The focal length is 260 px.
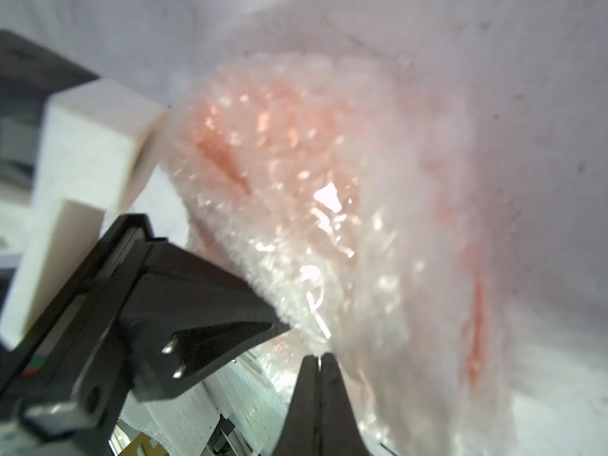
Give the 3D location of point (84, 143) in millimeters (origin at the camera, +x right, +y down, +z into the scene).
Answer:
(-56, -20, 68)

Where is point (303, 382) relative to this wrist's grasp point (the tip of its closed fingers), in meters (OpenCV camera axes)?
(-0.006, -0.006, -0.016)

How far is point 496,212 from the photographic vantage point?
0.07m

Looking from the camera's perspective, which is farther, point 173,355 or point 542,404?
point 173,355

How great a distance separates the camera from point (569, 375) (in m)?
0.07

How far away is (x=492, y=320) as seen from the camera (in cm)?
8.2

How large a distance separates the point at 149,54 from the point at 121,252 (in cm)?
9.6

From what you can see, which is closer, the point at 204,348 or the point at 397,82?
the point at 397,82

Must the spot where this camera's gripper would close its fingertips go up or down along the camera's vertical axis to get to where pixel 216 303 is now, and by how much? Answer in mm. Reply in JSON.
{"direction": "up", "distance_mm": 20}

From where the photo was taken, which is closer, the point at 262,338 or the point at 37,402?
the point at 37,402

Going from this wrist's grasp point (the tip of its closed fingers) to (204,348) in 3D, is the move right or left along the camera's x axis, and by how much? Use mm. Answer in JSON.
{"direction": "left", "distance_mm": 55}

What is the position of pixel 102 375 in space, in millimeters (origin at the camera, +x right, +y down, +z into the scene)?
(-71, 49, 95)

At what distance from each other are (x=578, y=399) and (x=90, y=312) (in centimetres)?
16.5

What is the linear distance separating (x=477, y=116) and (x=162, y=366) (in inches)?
5.76

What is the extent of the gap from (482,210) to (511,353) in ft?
0.17

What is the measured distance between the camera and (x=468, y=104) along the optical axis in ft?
0.19

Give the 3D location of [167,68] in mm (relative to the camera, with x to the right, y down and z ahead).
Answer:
(-69, -76, 133)

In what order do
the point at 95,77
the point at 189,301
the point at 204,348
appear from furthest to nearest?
the point at 204,348
the point at 189,301
the point at 95,77

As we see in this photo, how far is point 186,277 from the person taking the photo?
0.368 feet

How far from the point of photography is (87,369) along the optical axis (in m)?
0.09

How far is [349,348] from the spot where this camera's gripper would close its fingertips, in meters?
0.01

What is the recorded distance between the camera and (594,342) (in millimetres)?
66

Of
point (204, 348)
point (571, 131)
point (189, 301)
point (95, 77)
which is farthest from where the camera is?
point (204, 348)

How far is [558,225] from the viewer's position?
5.9 centimetres

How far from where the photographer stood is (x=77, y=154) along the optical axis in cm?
6.9

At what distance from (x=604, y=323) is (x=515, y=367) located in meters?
0.03
